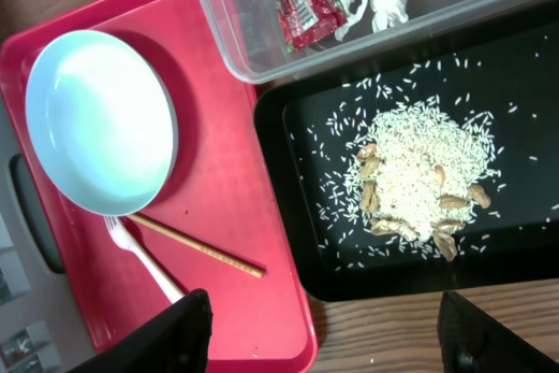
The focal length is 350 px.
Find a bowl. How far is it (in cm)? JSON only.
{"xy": [102, 120], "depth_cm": 36.3}
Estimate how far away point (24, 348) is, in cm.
37.3
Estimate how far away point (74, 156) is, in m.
0.380
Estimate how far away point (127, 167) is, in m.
0.368
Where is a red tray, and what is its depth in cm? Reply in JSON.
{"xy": [214, 202], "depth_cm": 35.5}
